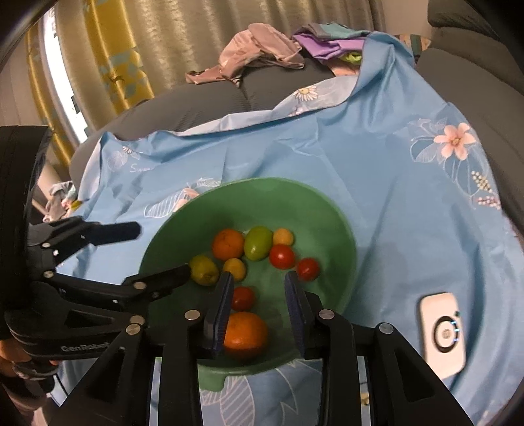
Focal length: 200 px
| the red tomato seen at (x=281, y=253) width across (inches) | 1.1 |
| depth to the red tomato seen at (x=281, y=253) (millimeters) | 220 |
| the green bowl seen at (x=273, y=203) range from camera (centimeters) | 24.1 |
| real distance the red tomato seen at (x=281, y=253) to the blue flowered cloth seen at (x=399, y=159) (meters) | 0.339 |
